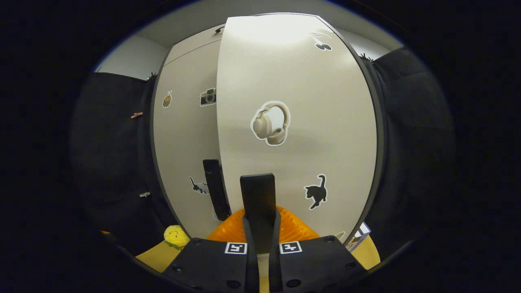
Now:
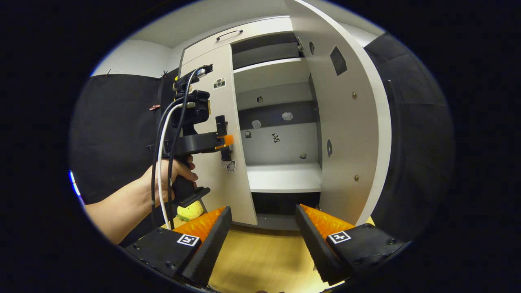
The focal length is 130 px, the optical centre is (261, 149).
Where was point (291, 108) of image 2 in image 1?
hidden
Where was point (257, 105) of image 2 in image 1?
hidden
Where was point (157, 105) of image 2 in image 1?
[139, 113]
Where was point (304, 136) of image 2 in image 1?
hidden
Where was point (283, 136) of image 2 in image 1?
hidden
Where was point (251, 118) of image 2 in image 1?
hidden
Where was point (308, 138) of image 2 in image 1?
hidden
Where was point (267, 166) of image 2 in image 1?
hidden
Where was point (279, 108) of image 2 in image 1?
hidden
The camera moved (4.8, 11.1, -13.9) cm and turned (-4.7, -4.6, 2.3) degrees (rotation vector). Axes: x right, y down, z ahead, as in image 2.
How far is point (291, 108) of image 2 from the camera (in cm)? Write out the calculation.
Same point in image 1: hidden, so can't triangulate
Estimated depth ≈ 60.0 cm
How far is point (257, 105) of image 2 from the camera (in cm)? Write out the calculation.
Same point in image 1: hidden, so can't triangulate
Estimated depth ≈ 64.2 cm
